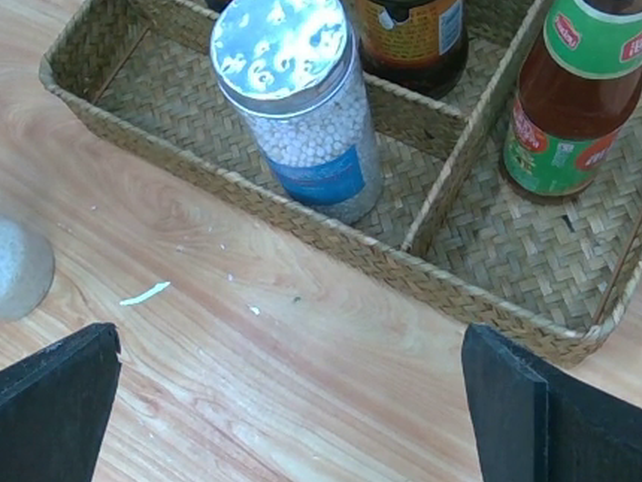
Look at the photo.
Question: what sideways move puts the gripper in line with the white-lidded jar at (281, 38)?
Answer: The off-center distance of the white-lidded jar at (281, 38) from the gripper centerline is 0.7 centimeters to the left.

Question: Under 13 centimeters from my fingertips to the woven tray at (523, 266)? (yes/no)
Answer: No.

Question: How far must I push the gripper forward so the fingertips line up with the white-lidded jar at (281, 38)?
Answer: Only counting the approach direction, the white-lidded jar at (281, 38) is forward of the fingertip plane by 14.5 centimeters.

